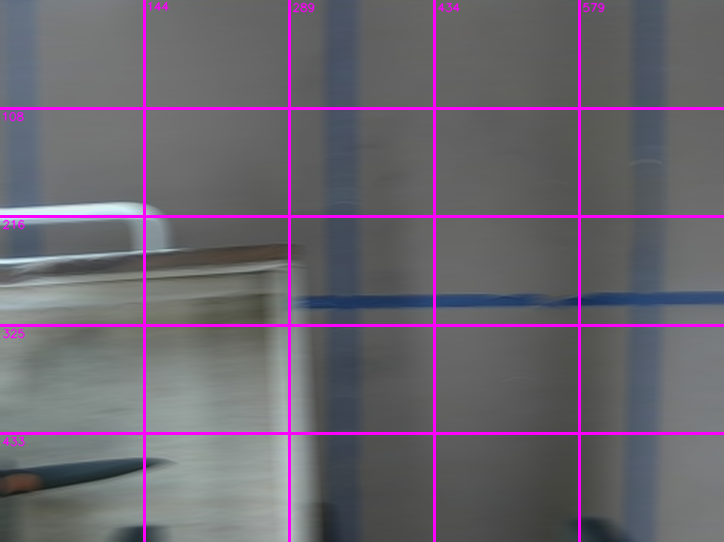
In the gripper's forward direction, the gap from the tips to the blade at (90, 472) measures 8.5 in.
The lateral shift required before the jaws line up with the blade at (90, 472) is 5.5 in to the left.
